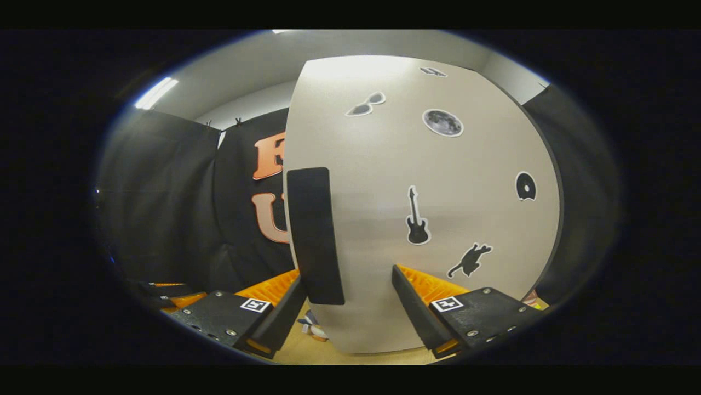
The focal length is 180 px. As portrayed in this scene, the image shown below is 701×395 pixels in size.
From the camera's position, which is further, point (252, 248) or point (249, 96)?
point (249, 96)

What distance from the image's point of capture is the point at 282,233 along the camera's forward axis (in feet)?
2.130

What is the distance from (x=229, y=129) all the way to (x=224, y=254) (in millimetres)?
803

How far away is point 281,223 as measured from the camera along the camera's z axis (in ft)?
2.140

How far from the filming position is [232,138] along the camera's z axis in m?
0.747

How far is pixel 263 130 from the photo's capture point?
2.214 feet

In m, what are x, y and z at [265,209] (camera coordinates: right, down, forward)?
(-0.349, 0.034, 0.644)

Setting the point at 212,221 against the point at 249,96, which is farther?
the point at 249,96

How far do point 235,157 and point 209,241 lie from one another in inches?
21.03

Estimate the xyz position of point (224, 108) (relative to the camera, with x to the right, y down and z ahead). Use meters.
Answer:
(-0.903, -0.755, 0.818)

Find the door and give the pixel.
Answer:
(438, 181)

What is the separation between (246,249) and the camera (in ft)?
2.406

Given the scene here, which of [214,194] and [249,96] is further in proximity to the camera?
[249,96]

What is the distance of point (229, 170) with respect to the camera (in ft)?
2.418

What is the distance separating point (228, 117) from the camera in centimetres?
82.9

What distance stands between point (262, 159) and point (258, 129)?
19.3 cm

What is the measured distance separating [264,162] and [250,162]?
8.0cm

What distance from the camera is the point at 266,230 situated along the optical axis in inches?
25.38
